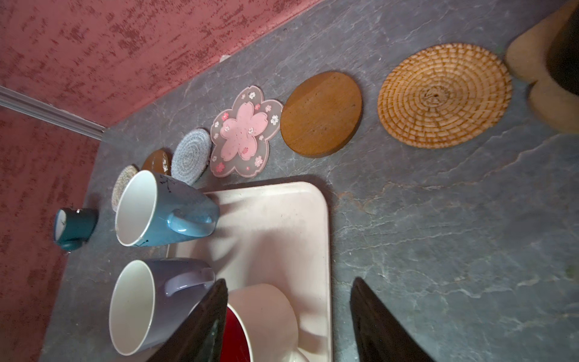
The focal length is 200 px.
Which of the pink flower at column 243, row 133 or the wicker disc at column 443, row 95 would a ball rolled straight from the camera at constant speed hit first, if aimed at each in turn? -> The wicker disc.
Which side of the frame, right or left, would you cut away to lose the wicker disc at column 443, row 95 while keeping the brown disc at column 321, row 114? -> Right.
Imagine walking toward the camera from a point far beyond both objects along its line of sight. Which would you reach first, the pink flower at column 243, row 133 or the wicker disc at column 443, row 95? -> The pink flower.
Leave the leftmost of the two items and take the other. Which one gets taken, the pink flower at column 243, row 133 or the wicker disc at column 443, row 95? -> The wicker disc.
